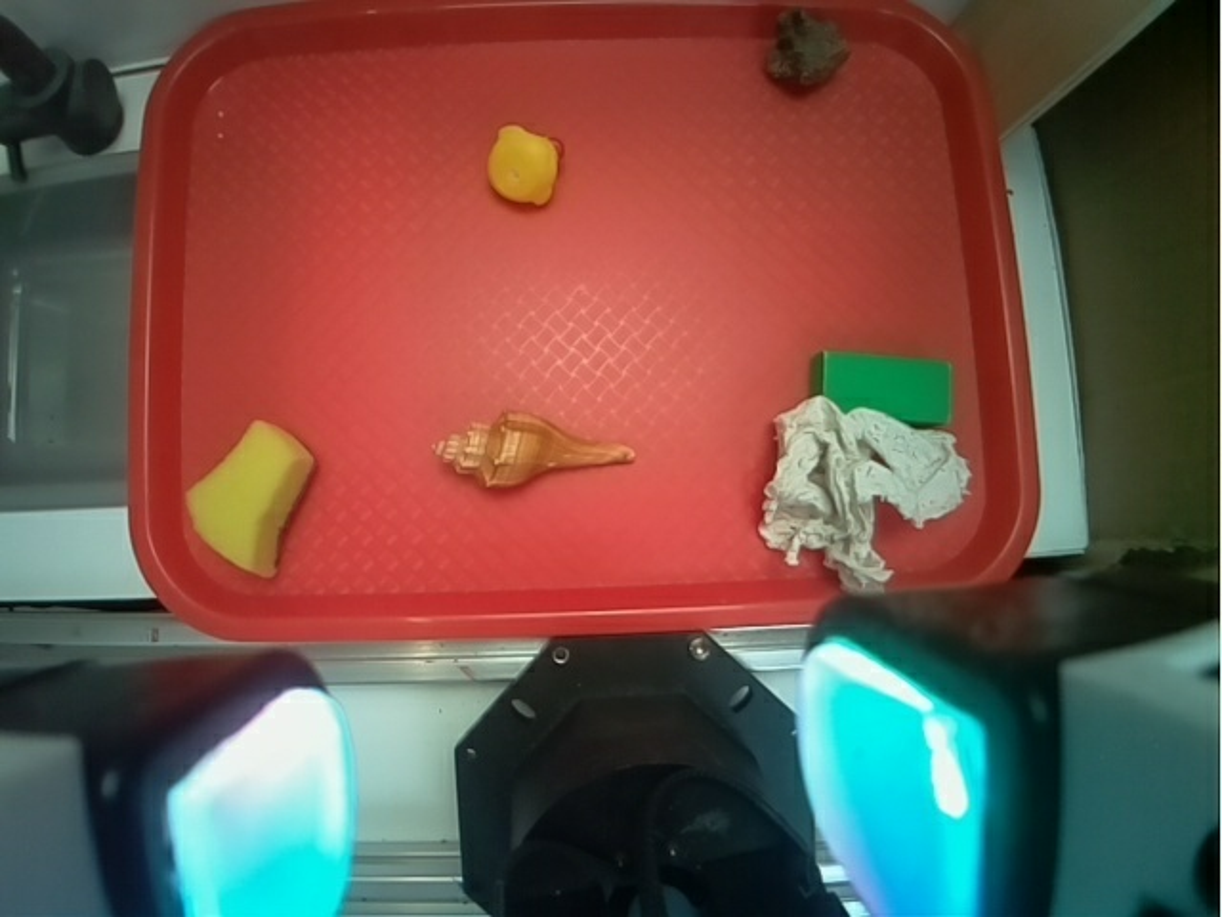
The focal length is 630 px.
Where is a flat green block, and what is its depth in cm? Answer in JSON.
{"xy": [879, 388], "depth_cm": 28.3}
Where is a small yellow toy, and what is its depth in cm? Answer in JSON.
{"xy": [526, 167], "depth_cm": 28.4}
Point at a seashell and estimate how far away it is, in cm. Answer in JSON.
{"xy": [520, 453], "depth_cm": 27.0}
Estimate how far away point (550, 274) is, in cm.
29.9
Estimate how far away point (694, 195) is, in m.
0.302
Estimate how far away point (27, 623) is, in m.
0.295
